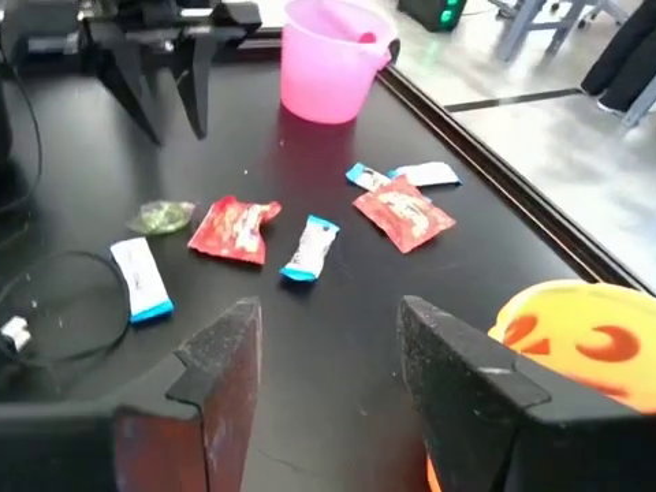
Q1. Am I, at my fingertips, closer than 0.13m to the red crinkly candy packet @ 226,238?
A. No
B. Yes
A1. A.

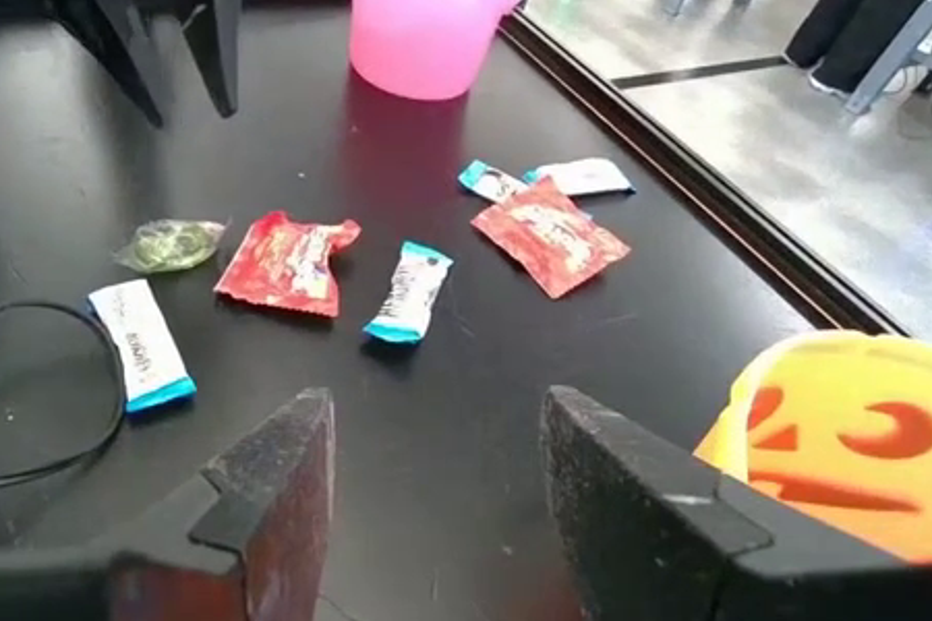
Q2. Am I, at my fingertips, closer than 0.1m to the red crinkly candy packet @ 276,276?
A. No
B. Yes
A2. A.

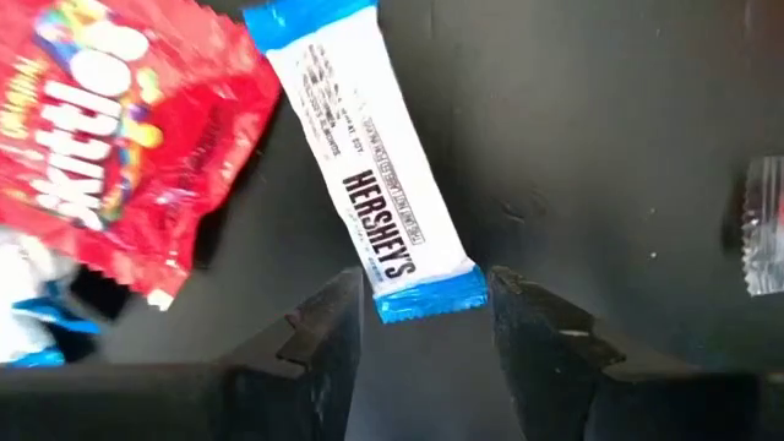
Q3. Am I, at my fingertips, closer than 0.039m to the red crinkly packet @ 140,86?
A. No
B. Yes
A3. A.

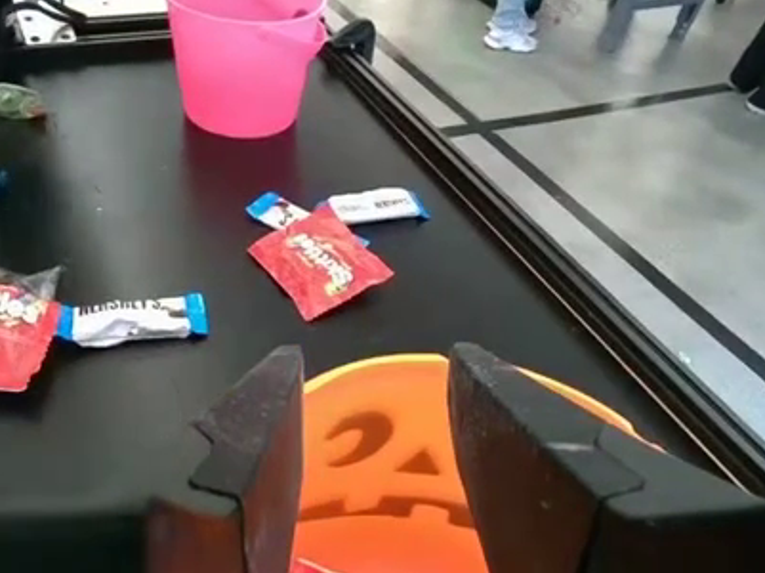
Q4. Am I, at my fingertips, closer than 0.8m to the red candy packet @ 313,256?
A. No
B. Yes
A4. B.

